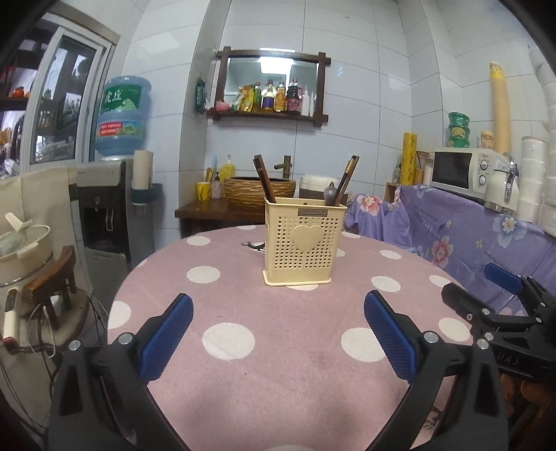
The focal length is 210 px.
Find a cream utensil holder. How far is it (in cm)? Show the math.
Location: (302, 243)
Edge pixels: (265, 241), (338, 243)
Span in the image = √((338 − 265)² + (243 − 241)²) = 73 px
Real span ≈ 13.5 cm
Distance from the camera = focal length × real span / span in the image = 210 × 13.5 / 73 = 38.8 cm
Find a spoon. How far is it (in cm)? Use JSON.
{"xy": [330, 193], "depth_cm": 39.9}
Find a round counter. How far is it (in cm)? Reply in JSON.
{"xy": [278, 375], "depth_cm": 20.2}
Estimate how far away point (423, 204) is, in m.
0.969
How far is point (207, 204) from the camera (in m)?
1.084
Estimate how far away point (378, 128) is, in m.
1.269
